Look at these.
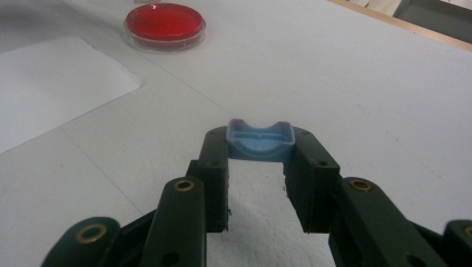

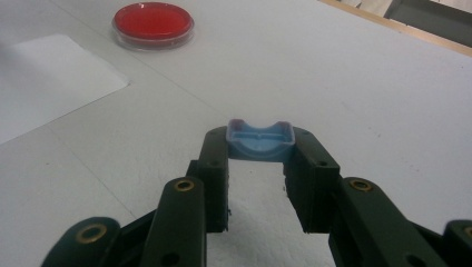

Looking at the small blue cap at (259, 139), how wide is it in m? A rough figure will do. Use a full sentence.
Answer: The width across the small blue cap at (259, 139) works out to 0.01 meters.
